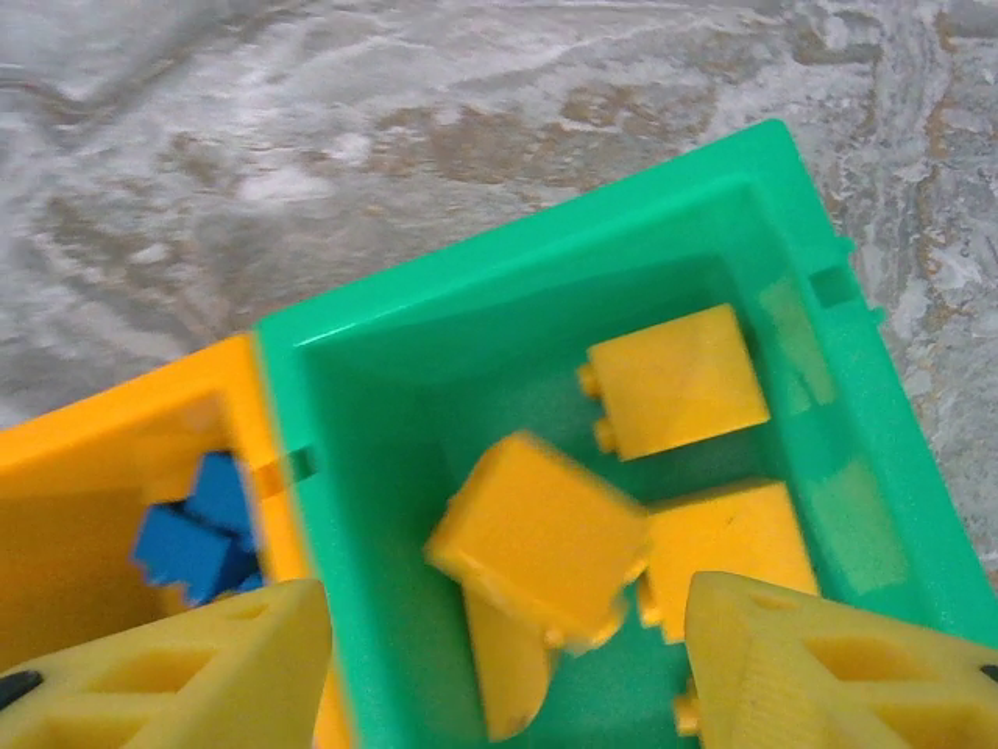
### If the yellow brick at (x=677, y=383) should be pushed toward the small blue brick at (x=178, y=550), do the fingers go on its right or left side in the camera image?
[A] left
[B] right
[B]

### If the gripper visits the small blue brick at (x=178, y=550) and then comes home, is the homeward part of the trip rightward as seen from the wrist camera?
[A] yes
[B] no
[A]

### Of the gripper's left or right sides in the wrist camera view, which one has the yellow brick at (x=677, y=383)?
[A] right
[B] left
[A]

